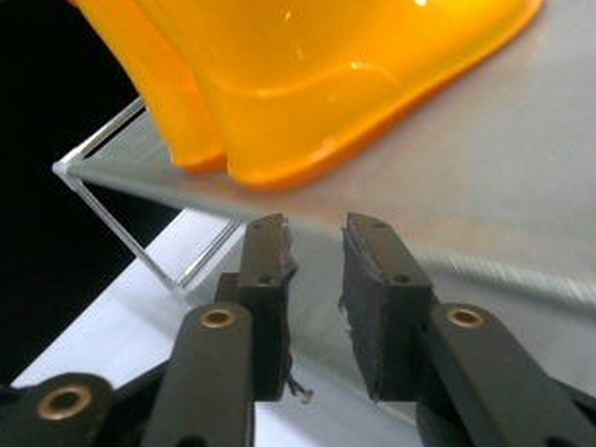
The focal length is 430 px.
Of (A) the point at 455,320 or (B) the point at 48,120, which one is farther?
(B) the point at 48,120

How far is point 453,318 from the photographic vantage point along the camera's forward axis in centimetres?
7.2

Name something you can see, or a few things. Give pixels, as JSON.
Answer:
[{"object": "boot soles", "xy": [306, 99]}]

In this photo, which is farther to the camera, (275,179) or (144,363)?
(144,363)

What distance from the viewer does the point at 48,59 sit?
1058 mm

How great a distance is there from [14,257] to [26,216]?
0.388 ft

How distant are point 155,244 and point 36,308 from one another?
2.796ft

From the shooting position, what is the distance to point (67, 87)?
3.644 feet

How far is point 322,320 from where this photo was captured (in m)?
0.37

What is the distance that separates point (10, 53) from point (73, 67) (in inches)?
5.72

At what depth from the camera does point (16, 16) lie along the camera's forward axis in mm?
986

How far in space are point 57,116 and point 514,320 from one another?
119.1cm

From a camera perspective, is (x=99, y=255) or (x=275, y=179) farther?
(x=99, y=255)

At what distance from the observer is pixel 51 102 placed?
43.09 inches

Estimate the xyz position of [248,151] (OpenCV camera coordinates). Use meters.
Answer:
(-0.024, -0.034, 0.200)

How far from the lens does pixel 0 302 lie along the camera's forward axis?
112.3 cm

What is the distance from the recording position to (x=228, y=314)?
72 mm

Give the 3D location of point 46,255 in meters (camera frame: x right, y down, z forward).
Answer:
(-0.719, 0.092, 1.180)
